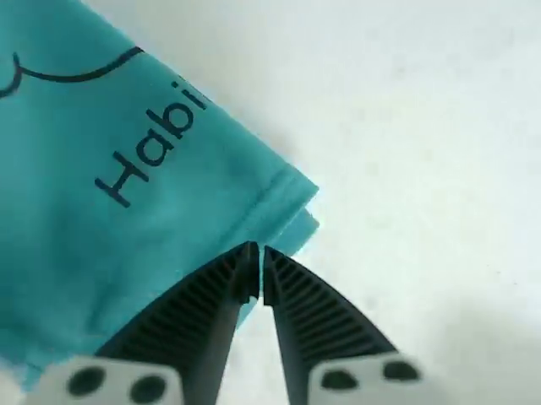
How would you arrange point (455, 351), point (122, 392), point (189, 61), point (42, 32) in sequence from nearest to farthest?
point (122, 392), point (42, 32), point (189, 61), point (455, 351)

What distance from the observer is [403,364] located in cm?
7.7

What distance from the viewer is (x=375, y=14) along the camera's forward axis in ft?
0.664

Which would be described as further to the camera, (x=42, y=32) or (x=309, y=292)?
(x=42, y=32)

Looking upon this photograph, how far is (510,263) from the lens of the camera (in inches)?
8.66

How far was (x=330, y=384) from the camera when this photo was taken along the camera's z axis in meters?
0.074

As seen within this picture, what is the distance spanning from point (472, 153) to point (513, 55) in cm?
6.3

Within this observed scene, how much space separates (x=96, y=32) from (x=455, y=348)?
0.240 metres

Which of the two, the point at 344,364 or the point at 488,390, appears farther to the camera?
the point at 488,390

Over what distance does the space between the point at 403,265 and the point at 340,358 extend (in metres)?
0.137

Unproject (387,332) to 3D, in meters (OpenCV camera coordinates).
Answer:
(0.059, 0.070, 0.206)

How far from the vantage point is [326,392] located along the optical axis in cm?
7.0

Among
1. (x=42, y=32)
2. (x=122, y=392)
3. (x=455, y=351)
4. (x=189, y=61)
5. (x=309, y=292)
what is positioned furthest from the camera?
(x=455, y=351)

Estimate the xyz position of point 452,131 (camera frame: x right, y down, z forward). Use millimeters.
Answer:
(96, -40, 212)

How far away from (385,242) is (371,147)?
0.052 meters

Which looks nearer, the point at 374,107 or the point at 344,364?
the point at 344,364

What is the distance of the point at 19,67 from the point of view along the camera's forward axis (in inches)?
6.16

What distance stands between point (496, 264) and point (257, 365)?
0.476 feet

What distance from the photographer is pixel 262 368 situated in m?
0.194

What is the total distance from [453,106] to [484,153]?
3.2cm

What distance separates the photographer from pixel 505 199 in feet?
0.717

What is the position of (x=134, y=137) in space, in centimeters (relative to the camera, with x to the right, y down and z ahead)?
(-6.2, -2.8, 16.4)

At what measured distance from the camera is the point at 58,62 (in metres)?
0.159
